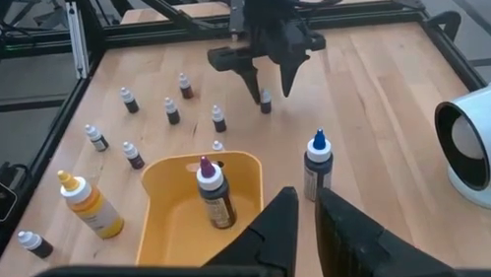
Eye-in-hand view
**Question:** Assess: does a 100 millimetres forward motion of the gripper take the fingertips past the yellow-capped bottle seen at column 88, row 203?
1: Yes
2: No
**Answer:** 2

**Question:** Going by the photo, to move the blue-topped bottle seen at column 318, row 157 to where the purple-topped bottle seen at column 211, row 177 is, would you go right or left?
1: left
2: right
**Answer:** 1

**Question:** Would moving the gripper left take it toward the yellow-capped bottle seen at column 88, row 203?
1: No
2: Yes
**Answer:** 2

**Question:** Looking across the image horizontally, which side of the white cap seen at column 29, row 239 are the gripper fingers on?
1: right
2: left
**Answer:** 1

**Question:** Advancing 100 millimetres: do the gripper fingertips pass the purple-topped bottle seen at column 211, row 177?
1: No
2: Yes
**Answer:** 1

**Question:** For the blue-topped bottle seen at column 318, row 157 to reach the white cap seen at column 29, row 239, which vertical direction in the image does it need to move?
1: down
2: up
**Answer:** 1

